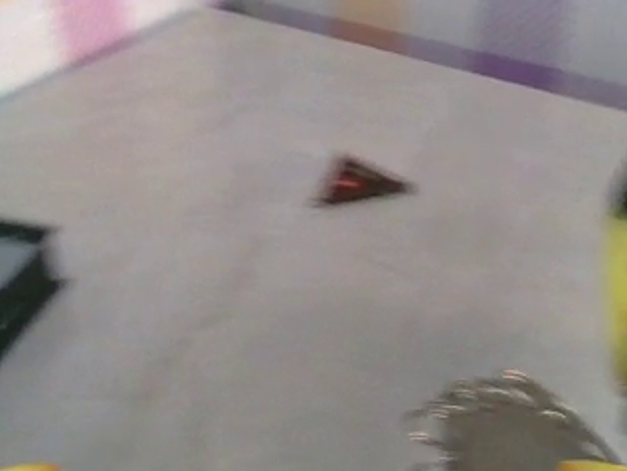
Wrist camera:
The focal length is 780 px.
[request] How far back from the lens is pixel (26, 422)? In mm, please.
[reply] Approx. 390 mm
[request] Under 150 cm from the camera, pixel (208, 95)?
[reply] Yes
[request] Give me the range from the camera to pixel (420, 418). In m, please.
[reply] Approx. 0.39 m
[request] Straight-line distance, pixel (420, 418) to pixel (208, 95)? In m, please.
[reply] Approx. 0.39 m
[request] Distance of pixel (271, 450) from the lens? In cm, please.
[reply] Approx. 38 cm
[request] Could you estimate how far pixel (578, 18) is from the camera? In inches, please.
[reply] Approx. 28 in
